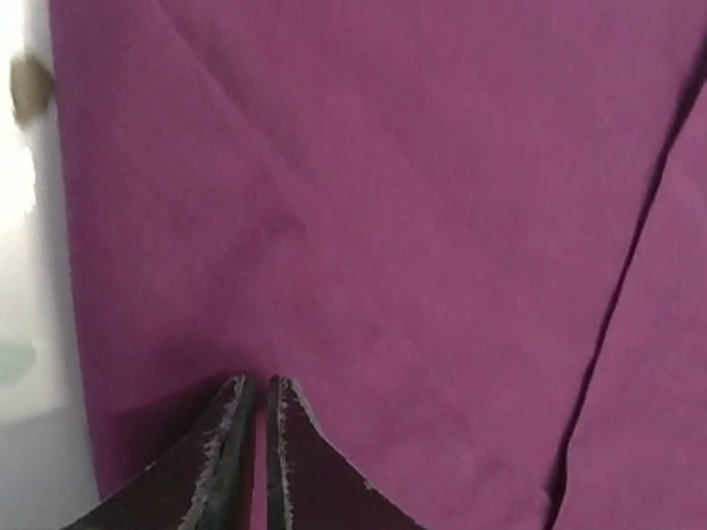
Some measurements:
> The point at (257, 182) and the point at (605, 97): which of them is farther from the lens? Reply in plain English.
Measured from the camera, the farther of the point at (257, 182) and the point at (605, 97) is the point at (605, 97).
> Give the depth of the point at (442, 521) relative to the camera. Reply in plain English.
As far as I can tell, the point at (442, 521) is 196 mm from the camera.
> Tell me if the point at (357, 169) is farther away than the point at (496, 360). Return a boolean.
False
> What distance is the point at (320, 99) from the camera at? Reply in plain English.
From where the picture was taken, the point at (320, 99) is about 161 mm away.
